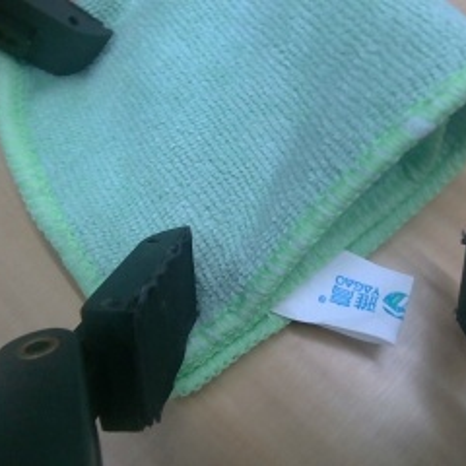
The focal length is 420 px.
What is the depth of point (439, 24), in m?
0.094
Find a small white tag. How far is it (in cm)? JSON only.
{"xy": [352, 298], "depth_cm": 11.4}
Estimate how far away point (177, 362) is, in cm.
8.1
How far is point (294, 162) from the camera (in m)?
0.105
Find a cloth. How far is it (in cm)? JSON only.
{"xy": [268, 121], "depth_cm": 11.1}
